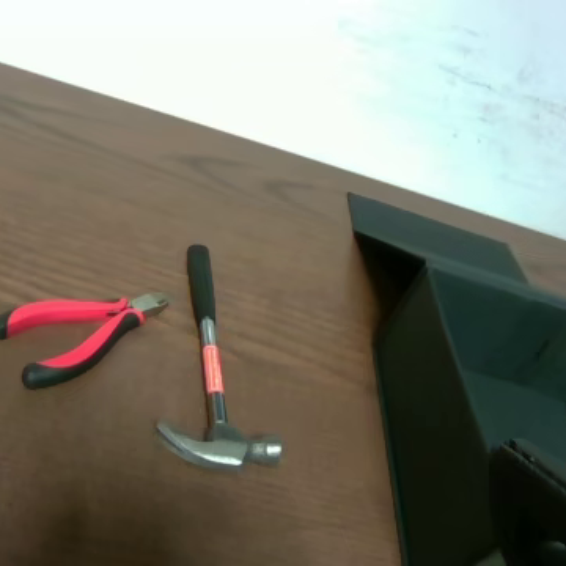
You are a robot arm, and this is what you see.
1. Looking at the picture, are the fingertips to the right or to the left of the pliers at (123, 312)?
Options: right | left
right
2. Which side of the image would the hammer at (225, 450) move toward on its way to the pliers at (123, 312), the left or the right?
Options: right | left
left
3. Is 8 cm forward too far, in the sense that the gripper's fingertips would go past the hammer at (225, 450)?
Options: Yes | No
No
